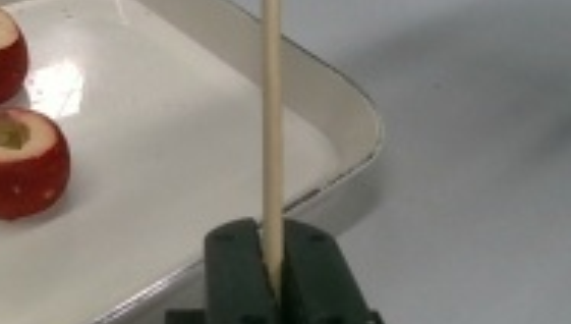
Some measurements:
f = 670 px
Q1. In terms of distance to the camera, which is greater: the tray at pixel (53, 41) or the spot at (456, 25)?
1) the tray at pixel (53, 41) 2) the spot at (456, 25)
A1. 2

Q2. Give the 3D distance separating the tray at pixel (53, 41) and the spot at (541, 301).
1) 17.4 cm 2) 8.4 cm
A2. 1

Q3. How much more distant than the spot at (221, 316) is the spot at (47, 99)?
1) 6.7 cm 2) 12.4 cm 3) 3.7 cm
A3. 2

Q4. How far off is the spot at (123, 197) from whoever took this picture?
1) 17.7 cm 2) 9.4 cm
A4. 1

